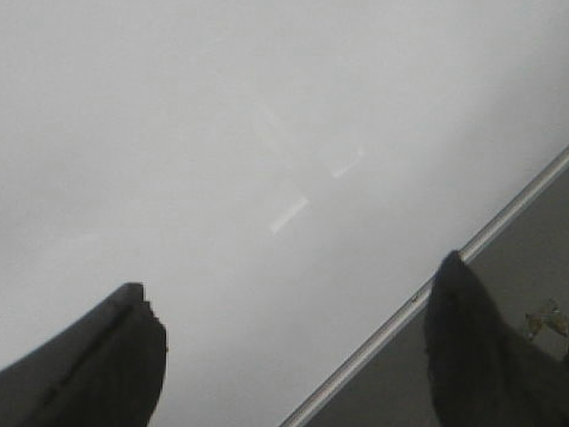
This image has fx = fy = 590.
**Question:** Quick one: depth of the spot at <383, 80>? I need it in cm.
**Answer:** ~38.0 cm

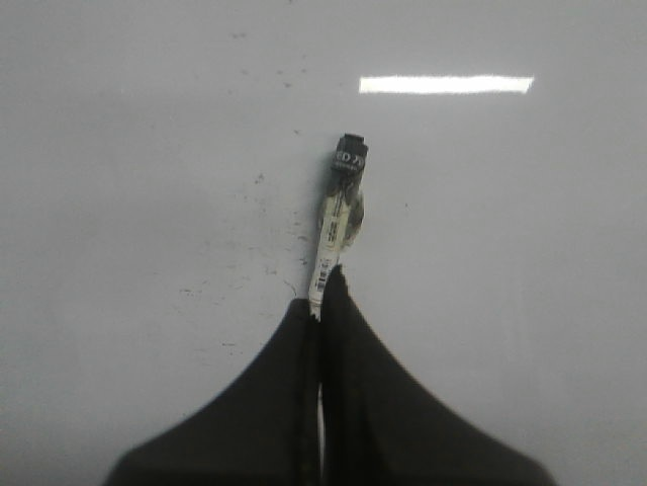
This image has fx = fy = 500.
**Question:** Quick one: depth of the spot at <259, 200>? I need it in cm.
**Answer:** ~33.7 cm

